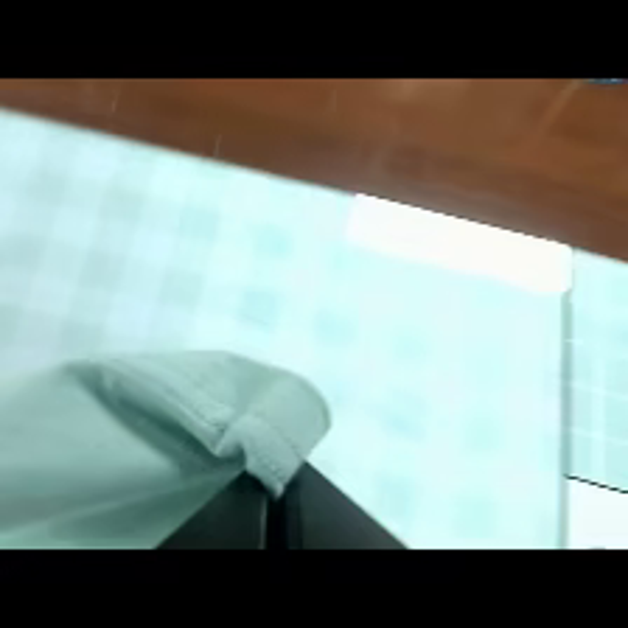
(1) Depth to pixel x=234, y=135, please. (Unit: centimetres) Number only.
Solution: 136.3
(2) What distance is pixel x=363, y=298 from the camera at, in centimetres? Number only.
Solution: 66.2
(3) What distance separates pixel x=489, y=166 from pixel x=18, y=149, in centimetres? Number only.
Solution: 110.3
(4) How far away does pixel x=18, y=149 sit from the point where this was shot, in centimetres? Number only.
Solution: 67.1
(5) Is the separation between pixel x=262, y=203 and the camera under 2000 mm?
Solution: yes
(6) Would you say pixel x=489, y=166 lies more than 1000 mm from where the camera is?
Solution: yes
